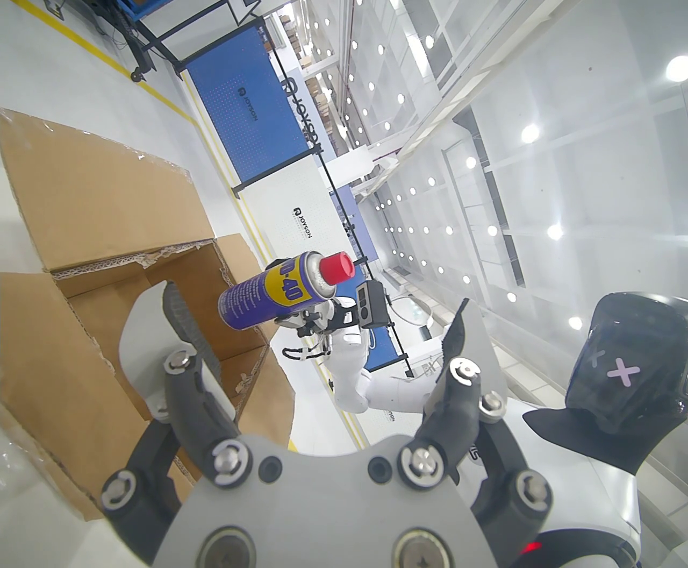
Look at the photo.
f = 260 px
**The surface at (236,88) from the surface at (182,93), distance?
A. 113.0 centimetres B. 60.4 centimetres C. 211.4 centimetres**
B

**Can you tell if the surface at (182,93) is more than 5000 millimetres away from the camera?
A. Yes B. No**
B

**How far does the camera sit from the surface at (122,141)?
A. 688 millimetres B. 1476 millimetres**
B

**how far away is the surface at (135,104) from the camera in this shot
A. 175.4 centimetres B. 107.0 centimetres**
A

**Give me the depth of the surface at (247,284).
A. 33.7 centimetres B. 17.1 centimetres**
A

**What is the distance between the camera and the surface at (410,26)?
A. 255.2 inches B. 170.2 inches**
B

